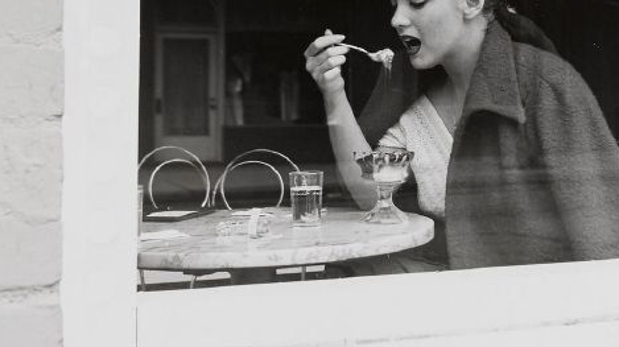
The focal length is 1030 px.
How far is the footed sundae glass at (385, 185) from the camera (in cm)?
240.0
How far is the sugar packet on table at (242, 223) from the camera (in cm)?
230.3
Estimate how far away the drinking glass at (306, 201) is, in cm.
238.7
